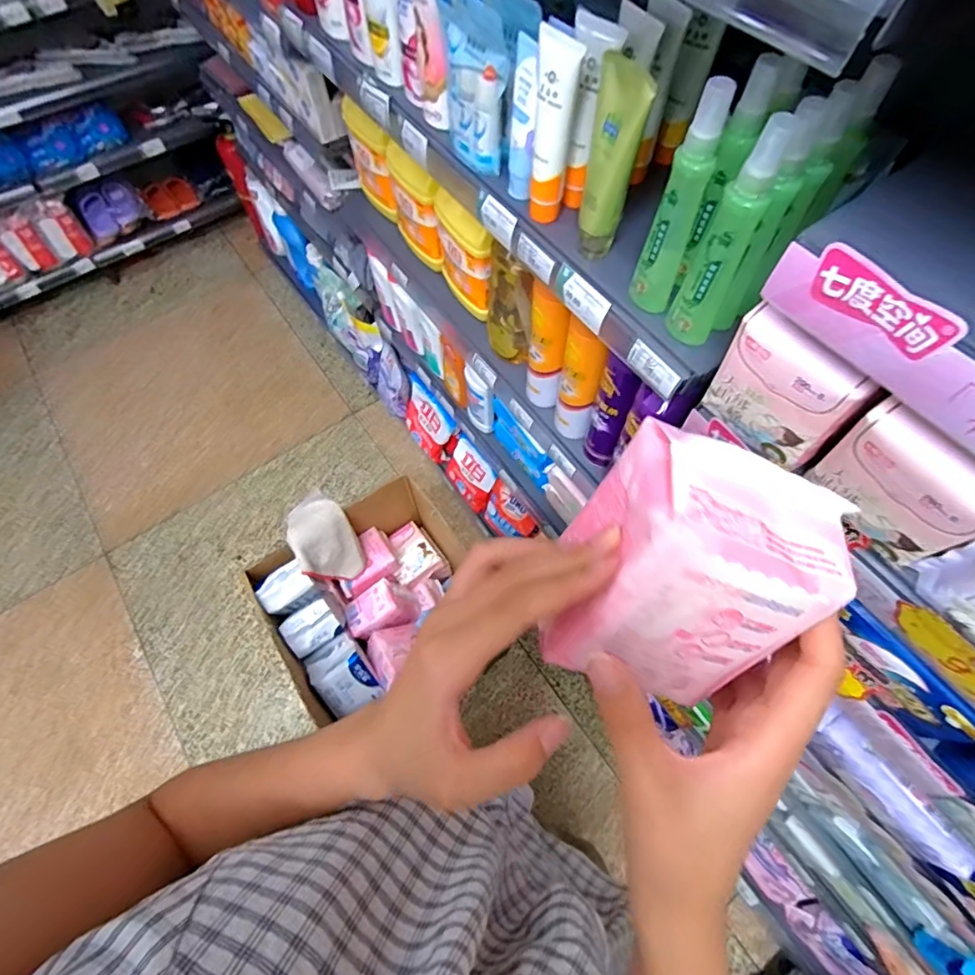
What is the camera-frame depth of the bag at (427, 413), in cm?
148.8
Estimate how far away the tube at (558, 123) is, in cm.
48.9
